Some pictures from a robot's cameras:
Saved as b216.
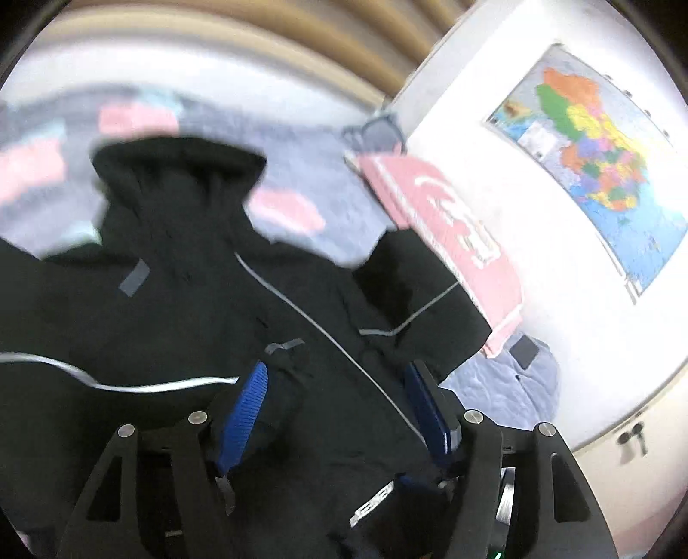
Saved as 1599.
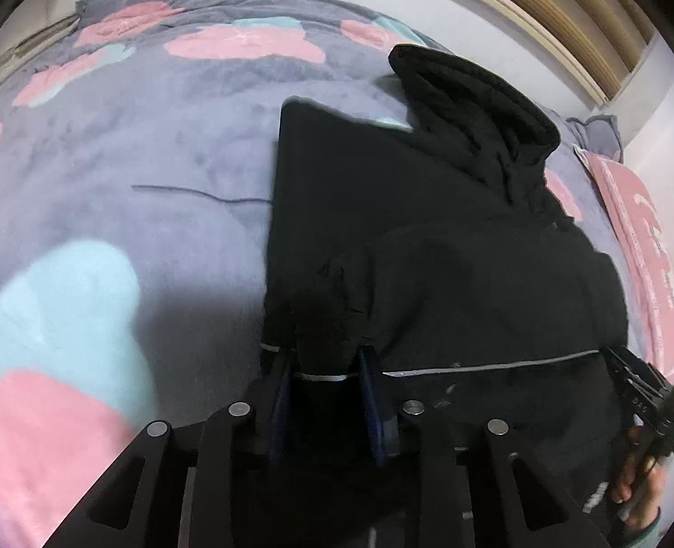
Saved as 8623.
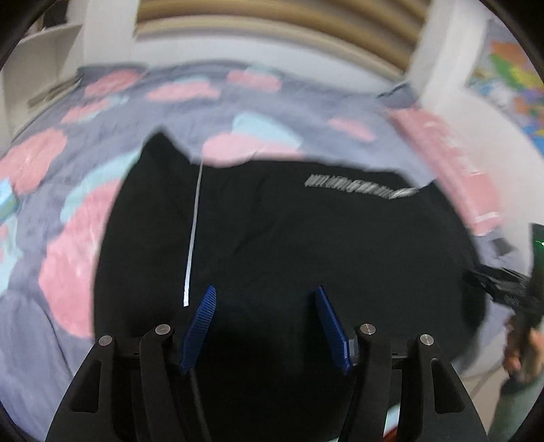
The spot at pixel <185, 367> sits 0.061 metres from the camera.
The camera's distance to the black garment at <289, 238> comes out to 0.163 metres.
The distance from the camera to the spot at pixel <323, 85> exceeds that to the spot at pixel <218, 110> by 0.331 metres.
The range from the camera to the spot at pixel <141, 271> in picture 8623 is 0.125 metres.
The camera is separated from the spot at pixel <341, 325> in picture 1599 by 0.114 metres.
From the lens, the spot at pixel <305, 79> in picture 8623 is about 0.787 metres away.
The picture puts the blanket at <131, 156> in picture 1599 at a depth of 0.146 metres.
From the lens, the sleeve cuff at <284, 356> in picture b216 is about 0.267 metres away.
